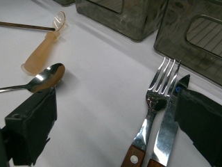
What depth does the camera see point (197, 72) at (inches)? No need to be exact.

approx. 7 in

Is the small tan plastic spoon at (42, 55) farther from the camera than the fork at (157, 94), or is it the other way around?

the small tan plastic spoon

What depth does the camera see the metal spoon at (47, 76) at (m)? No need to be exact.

approx. 0.16 m

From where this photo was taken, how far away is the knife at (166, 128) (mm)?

approx. 137 mm

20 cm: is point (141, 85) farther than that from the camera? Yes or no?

no

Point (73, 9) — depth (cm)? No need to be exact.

approx. 29 cm

